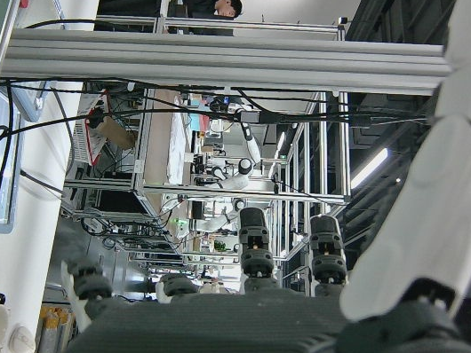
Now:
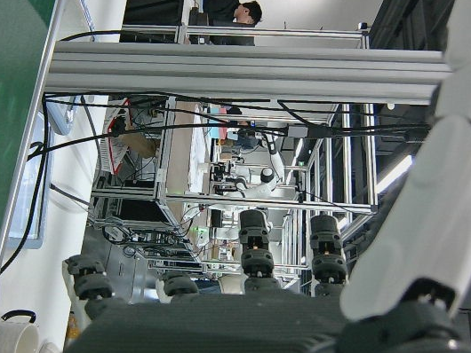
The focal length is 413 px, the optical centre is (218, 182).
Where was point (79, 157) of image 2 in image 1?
[52, 145]
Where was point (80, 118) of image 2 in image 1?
[52, 107]
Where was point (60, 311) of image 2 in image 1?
[32, 297]
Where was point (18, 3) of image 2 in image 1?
out of view
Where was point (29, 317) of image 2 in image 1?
out of view
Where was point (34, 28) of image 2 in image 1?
out of view
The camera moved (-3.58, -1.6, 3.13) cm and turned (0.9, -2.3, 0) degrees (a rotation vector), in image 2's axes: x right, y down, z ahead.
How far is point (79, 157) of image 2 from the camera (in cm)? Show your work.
In image 1: (52, 145)
Lens distortion: small
Without the rotation = (52, 145) rotated by (-0.9, 2.3, 0) degrees = (71, 152)
Parallax in x = 71 - 79 = -8 px, too small to triangulate
Depth by eye: about 111.0 cm
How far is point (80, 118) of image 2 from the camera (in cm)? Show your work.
In image 1: (52, 107)
Lens distortion: small
Without the rotation = (52, 107) rotated by (-0.9, 2.3, 0) degrees = (71, 115)
Parallax in x = 71 - 80 = -9 px, too small to triangulate
Depth by eye: about 105.2 cm
